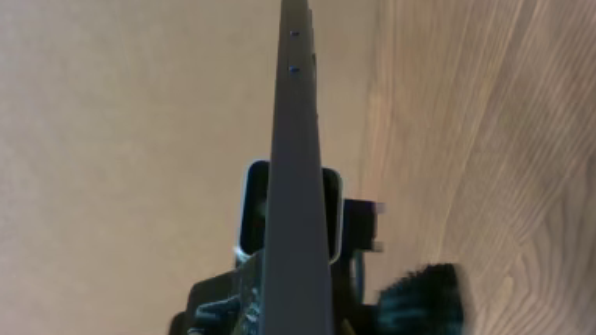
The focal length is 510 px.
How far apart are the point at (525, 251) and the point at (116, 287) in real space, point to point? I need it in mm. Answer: 498 mm
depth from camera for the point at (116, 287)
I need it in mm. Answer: 668 mm
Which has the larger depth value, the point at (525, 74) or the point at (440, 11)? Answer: The point at (440, 11)
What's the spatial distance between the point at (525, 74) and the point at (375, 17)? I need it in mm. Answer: 196 mm
